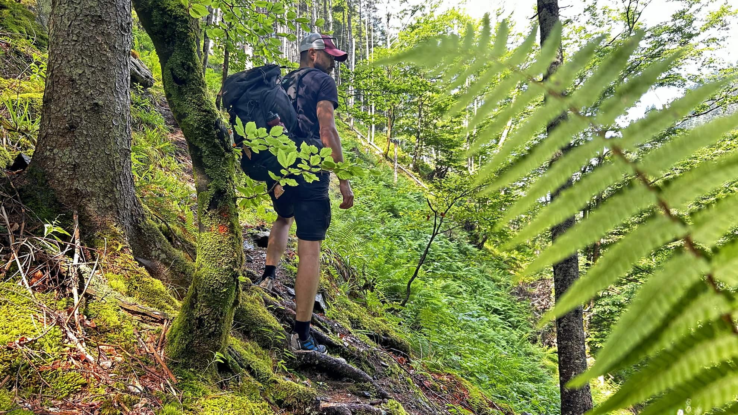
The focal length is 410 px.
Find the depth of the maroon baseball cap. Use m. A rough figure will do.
2.4 m

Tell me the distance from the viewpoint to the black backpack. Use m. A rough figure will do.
2.1 m

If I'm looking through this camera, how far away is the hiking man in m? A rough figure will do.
2.2 m

